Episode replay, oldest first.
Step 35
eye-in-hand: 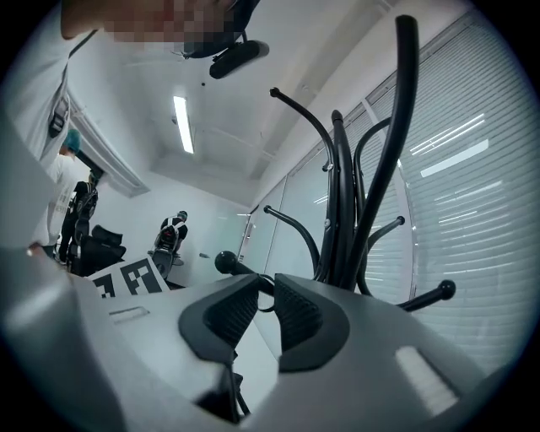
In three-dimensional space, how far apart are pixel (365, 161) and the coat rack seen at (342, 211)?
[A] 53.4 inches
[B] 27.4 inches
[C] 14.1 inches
[B]
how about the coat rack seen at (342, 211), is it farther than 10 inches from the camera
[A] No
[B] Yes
[A]
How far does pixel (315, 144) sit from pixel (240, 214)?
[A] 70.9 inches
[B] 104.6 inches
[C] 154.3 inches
[B]
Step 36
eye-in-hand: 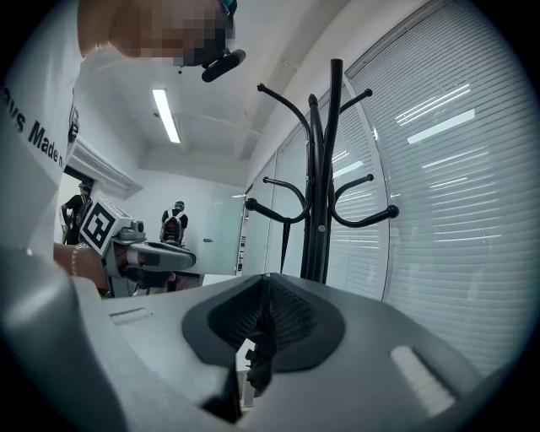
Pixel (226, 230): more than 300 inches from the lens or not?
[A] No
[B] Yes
[A]
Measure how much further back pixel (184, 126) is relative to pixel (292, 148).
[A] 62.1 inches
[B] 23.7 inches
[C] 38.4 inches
[C]
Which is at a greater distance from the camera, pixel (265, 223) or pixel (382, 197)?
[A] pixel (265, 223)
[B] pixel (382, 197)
[A]
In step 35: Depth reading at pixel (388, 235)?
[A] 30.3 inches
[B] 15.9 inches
[B]
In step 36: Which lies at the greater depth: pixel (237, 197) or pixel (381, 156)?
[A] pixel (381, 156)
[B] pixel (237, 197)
[B]
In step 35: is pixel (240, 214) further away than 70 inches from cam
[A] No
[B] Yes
[B]
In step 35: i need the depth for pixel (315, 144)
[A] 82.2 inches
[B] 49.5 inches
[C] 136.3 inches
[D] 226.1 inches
[B]
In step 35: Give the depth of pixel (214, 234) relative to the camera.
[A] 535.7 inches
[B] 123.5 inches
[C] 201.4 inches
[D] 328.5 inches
[B]
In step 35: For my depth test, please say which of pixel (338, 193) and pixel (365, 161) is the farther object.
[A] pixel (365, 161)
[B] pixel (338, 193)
[A]
